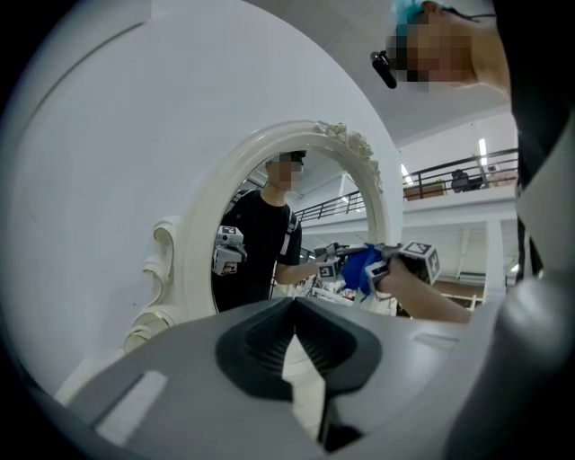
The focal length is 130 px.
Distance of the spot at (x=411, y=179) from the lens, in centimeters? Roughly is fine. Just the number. 231
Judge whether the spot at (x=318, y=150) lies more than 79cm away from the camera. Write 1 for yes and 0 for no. 0
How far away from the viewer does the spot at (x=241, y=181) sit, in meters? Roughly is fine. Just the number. 0.21
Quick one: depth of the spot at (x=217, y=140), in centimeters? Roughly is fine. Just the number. 20
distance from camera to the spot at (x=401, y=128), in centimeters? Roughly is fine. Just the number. 245
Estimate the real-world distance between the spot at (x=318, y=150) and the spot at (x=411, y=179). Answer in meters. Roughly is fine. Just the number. 3.42
